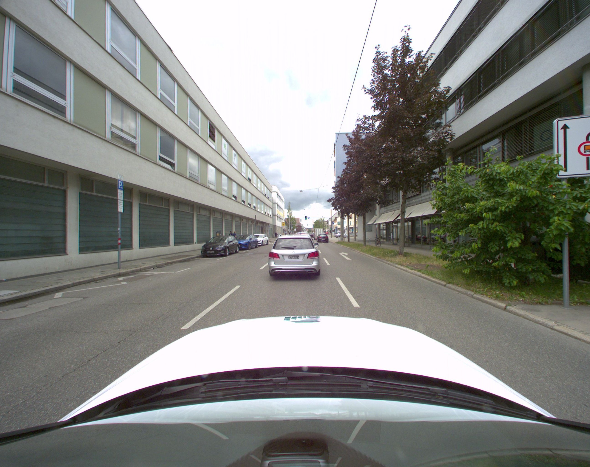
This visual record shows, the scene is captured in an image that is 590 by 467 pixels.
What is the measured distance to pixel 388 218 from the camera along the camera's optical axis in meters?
25.4

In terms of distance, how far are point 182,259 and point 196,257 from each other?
148 cm

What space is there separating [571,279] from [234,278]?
9.60 metres

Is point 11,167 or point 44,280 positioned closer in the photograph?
point 44,280

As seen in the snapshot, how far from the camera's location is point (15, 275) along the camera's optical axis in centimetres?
747

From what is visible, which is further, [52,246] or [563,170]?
[52,246]

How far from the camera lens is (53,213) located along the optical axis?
874cm

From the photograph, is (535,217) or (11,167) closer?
(535,217)

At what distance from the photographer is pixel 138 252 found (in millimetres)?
12892

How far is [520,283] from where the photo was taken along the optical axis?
19.3 ft

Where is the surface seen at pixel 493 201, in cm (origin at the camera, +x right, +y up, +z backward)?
(440, 68, -501)

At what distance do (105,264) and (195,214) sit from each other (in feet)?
30.2

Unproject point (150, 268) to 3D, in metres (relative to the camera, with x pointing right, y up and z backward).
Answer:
(-7.03, -1.66, -10.42)

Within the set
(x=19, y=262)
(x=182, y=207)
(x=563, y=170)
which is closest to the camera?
(x=563, y=170)

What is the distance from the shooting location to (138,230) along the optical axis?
12.9 metres

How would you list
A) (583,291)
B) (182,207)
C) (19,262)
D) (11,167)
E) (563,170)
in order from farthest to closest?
(182,207) → (11,167) → (19,262) → (583,291) → (563,170)

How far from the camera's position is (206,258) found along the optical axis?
14691mm

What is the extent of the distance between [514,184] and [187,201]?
18.7 m

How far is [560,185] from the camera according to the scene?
817 cm

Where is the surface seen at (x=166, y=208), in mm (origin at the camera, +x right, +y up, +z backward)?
(-9335, 1651, -15504)

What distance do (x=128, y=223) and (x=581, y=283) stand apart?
17.6 metres

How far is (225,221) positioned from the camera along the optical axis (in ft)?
87.0

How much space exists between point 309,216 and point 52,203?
176 ft
